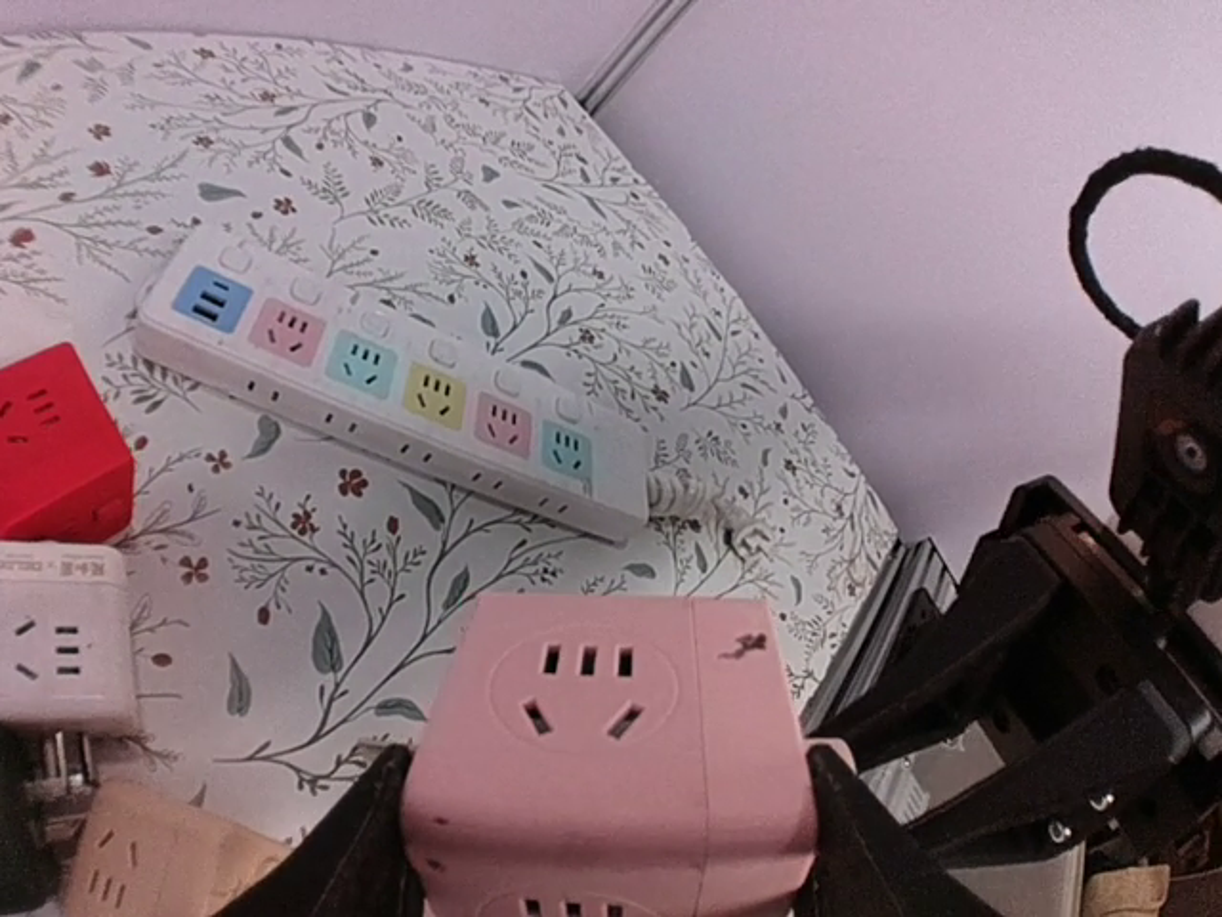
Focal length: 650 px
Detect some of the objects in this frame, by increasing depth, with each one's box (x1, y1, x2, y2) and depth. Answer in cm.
1. beige power socket: [63, 781, 290, 917]; 12.7 cm
2. red cube: [0, 344, 136, 543]; 16.7 cm
3. white power strip: [134, 227, 649, 543]; 28.4 cm

